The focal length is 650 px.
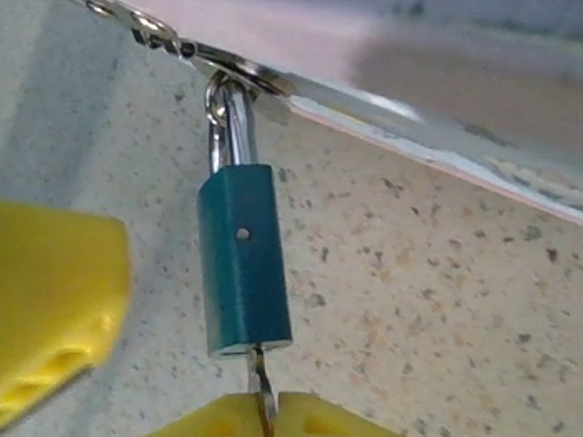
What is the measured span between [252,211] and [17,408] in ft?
0.272

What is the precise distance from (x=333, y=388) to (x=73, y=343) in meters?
0.065

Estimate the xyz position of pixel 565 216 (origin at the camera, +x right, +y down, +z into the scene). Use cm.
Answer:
(5.1, -0.1, 12.2)

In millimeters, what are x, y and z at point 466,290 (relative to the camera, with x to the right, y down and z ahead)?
(36, 15, 136)

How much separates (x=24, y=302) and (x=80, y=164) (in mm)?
179

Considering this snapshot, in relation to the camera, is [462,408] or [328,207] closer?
[462,408]

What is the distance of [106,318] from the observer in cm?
12.4

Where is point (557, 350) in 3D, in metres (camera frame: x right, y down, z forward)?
(0.048, 0.024, 0.121)

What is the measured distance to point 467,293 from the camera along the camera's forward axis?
13.6 centimetres

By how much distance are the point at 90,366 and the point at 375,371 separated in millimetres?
63

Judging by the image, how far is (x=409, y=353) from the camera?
0.474 ft

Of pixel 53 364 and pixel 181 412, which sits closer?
pixel 53 364

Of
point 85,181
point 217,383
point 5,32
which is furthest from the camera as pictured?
point 5,32

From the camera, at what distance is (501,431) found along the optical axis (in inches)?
4.98

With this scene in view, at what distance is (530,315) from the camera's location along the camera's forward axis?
0.411ft

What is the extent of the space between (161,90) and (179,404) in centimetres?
11.7

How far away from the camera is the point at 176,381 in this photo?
0.686 ft

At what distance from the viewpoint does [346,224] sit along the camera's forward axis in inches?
6.47

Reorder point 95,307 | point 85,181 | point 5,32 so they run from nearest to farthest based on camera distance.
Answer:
point 95,307 → point 85,181 → point 5,32

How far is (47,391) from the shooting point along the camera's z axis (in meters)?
0.139

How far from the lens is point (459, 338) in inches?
5.35

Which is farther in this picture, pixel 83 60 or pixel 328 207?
pixel 83 60

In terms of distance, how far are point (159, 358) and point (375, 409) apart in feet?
0.307
